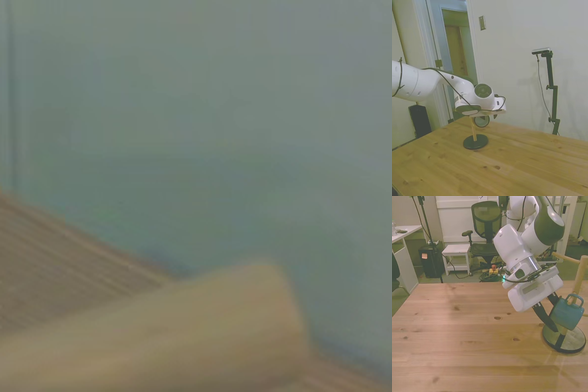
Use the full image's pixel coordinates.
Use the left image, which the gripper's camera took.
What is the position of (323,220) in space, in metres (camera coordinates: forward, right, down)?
(0.684, 0.070, 0.014)

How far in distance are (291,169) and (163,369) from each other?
59.9 cm

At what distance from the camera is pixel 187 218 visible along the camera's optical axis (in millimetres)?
742

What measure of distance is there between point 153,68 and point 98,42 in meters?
0.039

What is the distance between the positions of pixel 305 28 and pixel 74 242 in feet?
0.786

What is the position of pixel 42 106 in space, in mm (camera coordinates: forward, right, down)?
(767, -97, -57)

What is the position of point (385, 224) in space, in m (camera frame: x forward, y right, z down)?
(0.663, 0.100, 0.016)

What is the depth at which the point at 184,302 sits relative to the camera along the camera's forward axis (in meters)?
0.086

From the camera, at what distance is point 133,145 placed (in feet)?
2.423

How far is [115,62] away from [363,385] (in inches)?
14.28

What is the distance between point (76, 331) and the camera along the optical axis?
8.5 centimetres

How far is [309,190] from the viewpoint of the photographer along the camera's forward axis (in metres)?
0.680

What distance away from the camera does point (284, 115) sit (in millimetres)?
665

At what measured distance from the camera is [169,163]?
0.729 metres

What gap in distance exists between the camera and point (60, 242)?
0.437m

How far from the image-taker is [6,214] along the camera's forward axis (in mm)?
442

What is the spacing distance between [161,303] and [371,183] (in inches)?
22.68
